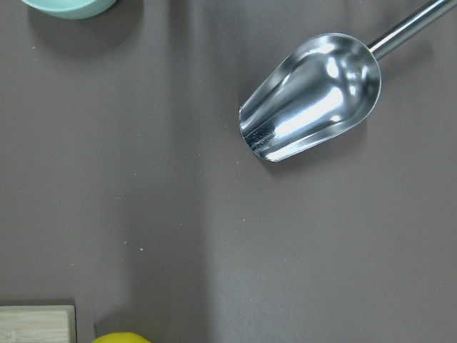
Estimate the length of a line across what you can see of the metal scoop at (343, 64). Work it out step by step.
Real size ≈ 8.7 cm
Opposite edges: (316, 36), (377, 98)
Size in the image = √((377 - 316)² + (98 - 36)²) = 87 px
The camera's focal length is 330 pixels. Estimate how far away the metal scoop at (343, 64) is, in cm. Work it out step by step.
Distance = focal length × real size / size in the image = 330 × 8.7 / 87 = 33.0 cm
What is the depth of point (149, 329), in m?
0.361
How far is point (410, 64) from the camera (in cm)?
36.1
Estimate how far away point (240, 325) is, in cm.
35.7
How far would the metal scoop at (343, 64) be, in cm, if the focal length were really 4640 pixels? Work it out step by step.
Distance = focal length × real size / size in the image = 4640 × 8.7 / 87 = 464.0 cm
